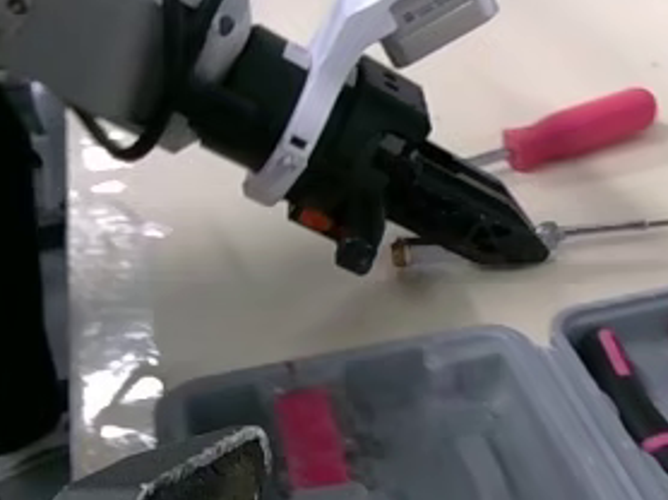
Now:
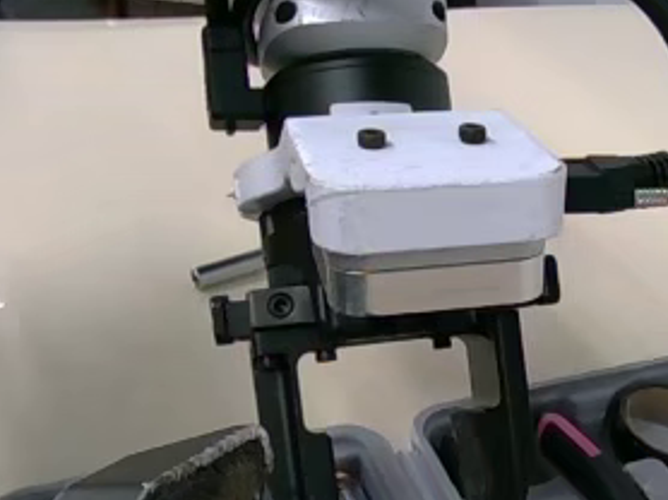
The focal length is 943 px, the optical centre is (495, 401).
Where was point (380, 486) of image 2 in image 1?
[522, 378]
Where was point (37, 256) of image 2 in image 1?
[199, 189]
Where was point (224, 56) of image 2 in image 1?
moved
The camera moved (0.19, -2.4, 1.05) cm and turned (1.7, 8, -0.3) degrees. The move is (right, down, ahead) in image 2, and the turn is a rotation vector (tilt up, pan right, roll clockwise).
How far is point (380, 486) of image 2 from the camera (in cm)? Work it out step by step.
Match in image 1: (522, 378)
Lens distortion: small
Corrected for the turn = (522, 378) rotated by (-1.7, -8, 0.3) degrees = (390, 406)
Shift in y = 406 - 486 = -80 px
Pixels from centre = 406 - 401 = 5 px
Depth = (focal length * move down - pixels from centre * move ahead) / shift = (943 * (-2.4) - 5 * 1.05) / (-80) = (-2263.2 - 5.25) / (-80) = -2268.45 / (-80) = 28.4 cm
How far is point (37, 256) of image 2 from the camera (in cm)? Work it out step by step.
Match in image 1: (199, 189)
Lens distortion: small
Corrected for the turn = (199, 189) rotated by (-1.7, -8, 0.3) degrees = (50, 205)
Shift in y = 205 - 256 = -51 px
Pixels from centre = 205 - 401 = -196 px
Depth = (focal length * move down - pixels from centre * move ahead) / shift = (943 * (-2.4) - (-196) * 1.05) / (-51) = (-2263.2 - (-205.8)) / (-51) = -2057.4 / (-51) = 40.3 cm
